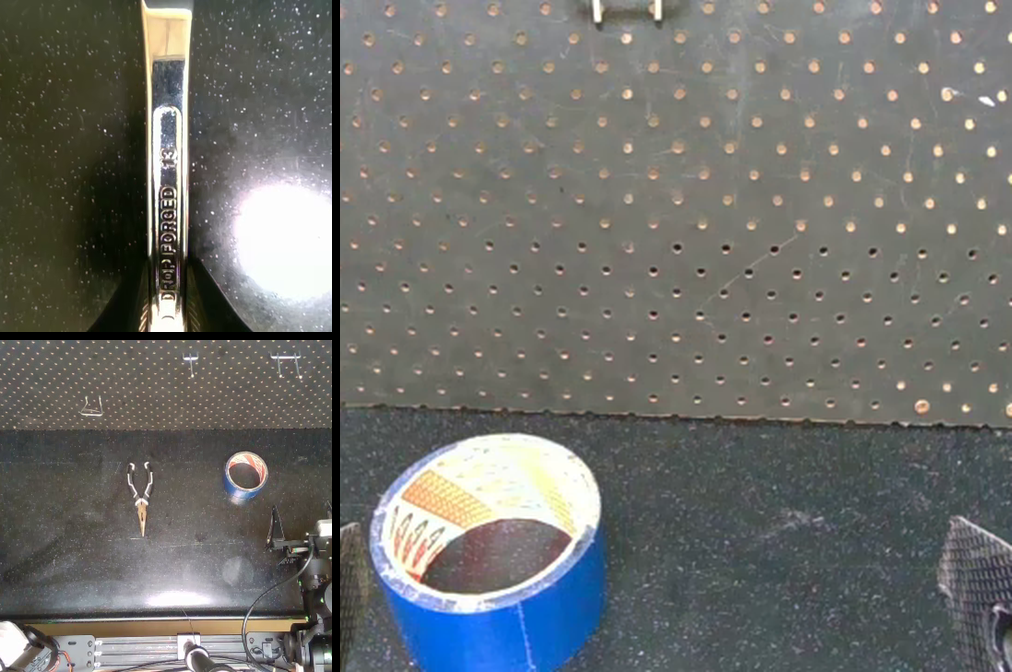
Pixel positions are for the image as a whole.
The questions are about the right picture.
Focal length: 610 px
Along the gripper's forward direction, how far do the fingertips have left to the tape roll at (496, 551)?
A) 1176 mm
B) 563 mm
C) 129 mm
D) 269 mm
C) 129 mm
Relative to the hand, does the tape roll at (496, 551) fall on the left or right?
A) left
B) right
A) left
